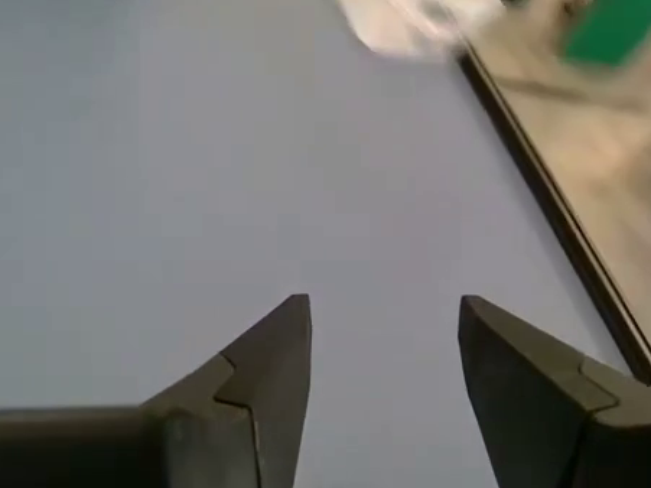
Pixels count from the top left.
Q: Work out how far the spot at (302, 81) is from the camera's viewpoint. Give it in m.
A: 0.422
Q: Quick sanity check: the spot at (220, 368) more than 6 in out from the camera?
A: No.
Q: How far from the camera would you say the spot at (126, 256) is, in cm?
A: 27.6
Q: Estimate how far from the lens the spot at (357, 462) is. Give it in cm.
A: 26.0
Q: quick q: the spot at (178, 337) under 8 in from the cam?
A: No.
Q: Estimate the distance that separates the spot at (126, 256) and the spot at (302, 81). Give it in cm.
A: 23.1
